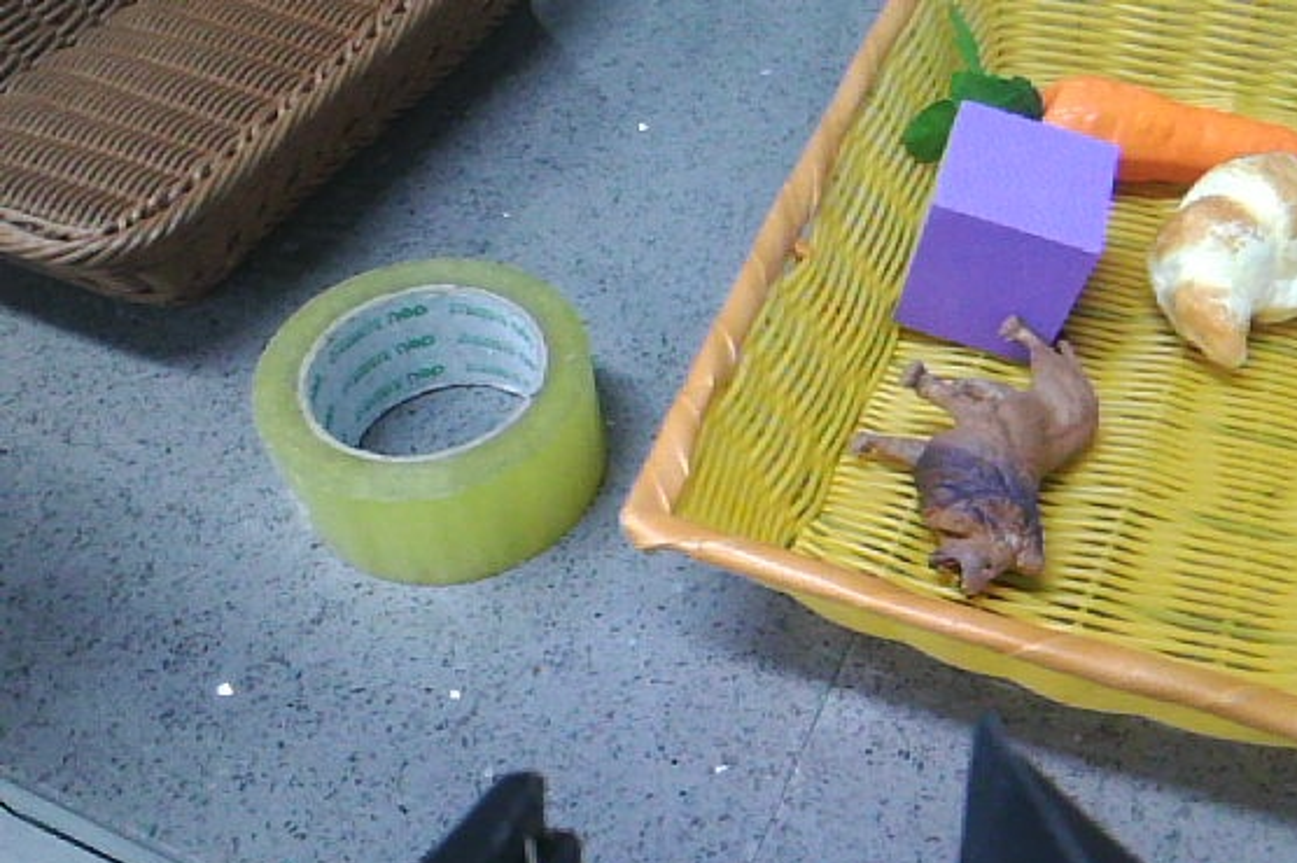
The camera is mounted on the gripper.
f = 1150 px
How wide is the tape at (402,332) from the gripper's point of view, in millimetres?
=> 104 millimetres
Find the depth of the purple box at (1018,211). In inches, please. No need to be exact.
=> 15 inches
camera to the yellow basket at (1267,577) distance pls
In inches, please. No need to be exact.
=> 15 inches
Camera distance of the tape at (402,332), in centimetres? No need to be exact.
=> 42 centimetres
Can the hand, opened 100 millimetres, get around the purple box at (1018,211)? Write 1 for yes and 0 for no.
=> 1
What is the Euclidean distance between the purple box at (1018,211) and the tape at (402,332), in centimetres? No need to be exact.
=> 22 centimetres
